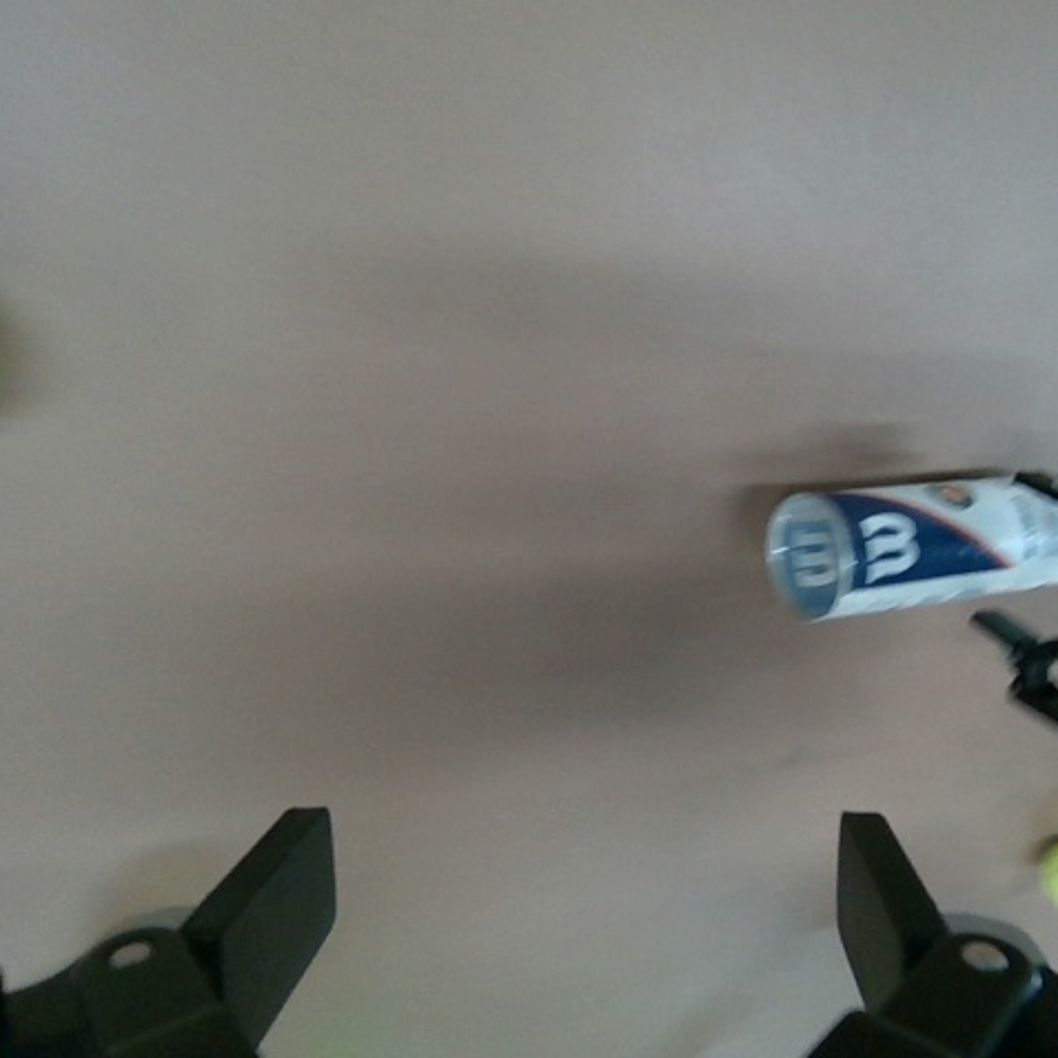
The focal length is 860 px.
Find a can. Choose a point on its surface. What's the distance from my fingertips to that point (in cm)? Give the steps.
Where the fingertips would meet: pixel (585, 860), depth ≈ 16.4 cm
Can: pixel (930, 542), depth ≈ 46.4 cm
Forward = object depth - fingertip depth = 46.4 - 16.4 = 30.0 cm
Right of the fingertips ≈ 16.8 cm
Down from the fingertips ≈ -5.8 cm
Distance = √(forward² + right² + down²) = √(30.0² + 16.8² + (-5.8)²) = 34.9 cm
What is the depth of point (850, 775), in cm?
65.0
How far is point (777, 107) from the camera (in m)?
0.434
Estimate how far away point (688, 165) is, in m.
0.428
